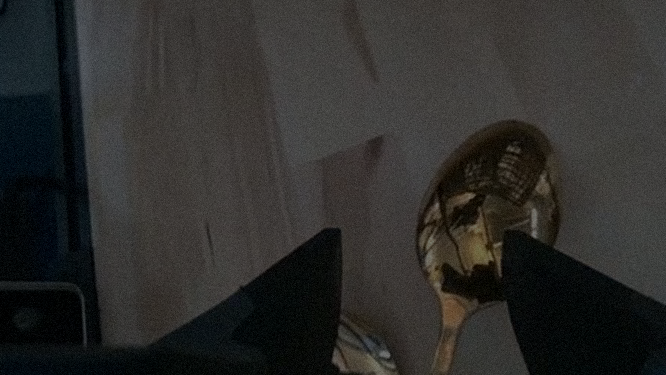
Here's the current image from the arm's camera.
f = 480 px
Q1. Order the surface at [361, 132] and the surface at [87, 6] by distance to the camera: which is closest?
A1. surface at [361, 132]

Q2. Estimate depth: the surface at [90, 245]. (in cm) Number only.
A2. 21.7

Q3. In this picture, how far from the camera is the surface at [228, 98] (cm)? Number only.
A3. 20.6

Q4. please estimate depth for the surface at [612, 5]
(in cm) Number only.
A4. 15.2

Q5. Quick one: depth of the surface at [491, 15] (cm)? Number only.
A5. 16.9

